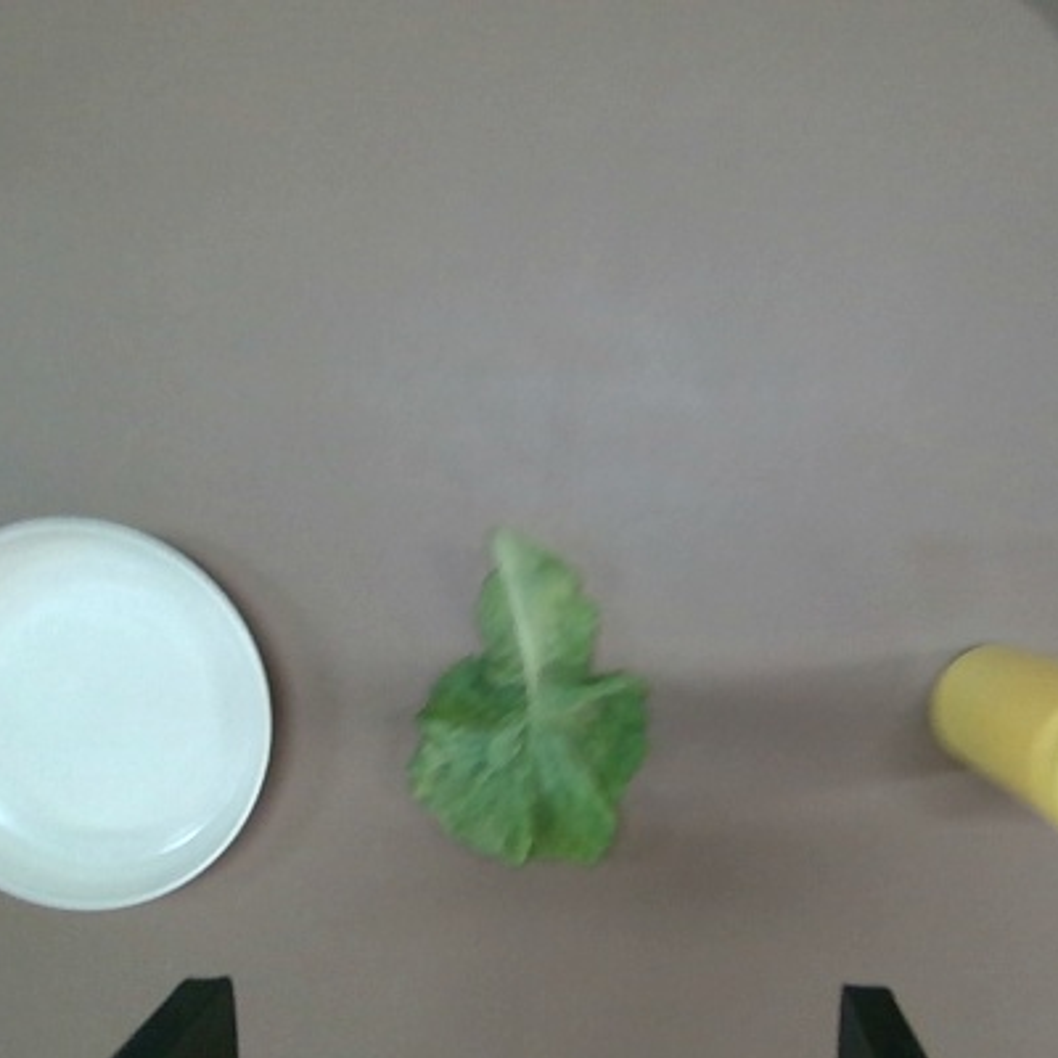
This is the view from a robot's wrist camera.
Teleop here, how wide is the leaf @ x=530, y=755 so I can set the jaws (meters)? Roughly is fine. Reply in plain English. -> To fit around the leaf @ x=530, y=755, the fingers should spread 0.11 m.
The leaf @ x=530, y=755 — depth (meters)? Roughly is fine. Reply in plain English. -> The camera is separated from the leaf @ x=530, y=755 by 0.51 m.
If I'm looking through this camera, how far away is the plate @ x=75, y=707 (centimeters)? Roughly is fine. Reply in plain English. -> Along the camera's viewing axis, the plate @ x=75, y=707 is 53 cm out.
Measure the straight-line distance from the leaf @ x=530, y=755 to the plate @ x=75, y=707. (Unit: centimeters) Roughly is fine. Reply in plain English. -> The straight-line distance between the leaf @ x=530, y=755 and the plate @ x=75, y=707 is 24 cm.
